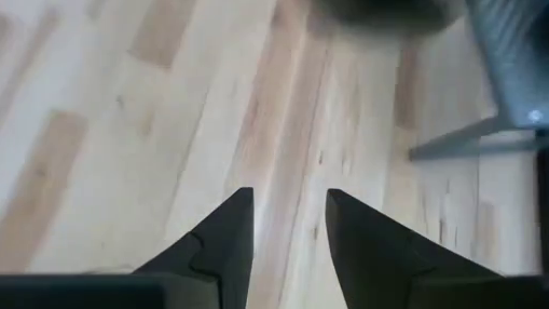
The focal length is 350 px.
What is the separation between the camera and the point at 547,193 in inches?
18.39

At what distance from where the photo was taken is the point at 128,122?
1.052ft

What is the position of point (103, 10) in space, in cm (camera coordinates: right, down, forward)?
(-17.3, -14.5, 33.4)

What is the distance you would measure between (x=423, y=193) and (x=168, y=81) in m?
0.312

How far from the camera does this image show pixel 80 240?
11.30 inches

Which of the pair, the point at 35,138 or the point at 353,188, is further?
the point at 353,188

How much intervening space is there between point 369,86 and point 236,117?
0.566ft

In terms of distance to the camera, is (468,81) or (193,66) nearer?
(193,66)

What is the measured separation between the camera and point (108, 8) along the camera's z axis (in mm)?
337

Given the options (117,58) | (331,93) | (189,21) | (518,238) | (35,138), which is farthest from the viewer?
(518,238)

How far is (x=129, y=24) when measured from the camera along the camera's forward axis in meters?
0.341

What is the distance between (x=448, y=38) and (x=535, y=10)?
155 millimetres

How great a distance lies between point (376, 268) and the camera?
0.235 ft

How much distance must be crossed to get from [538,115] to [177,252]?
0.345 meters

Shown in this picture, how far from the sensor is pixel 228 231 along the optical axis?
7.4 cm

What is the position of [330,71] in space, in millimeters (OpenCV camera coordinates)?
(65, -98, 409)

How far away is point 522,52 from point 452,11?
0.733 feet

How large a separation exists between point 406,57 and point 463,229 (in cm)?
22.2

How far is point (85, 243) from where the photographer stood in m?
0.288

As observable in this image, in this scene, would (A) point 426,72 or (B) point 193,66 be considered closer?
(B) point 193,66

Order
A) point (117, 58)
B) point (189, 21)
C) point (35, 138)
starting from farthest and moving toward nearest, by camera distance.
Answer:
1. point (189, 21)
2. point (117, 58)
3. point (35, 138)

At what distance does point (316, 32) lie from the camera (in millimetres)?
415

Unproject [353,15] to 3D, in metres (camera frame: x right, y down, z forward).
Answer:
(0.100, -0.177, 0.440)
